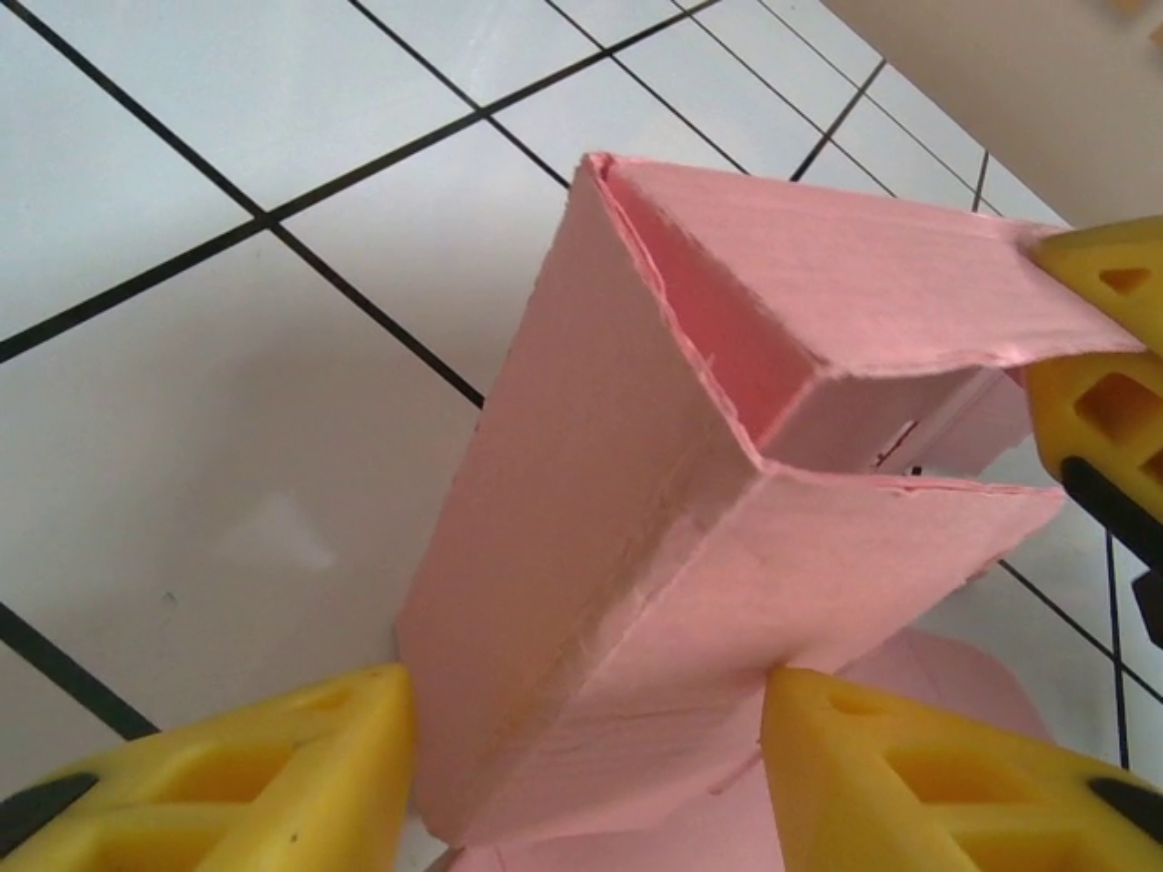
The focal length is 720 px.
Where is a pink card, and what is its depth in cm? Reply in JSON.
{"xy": [676, 518], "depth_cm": 6.4}
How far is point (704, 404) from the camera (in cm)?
6.2
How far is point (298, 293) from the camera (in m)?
0.17
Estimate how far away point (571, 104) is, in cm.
27.8
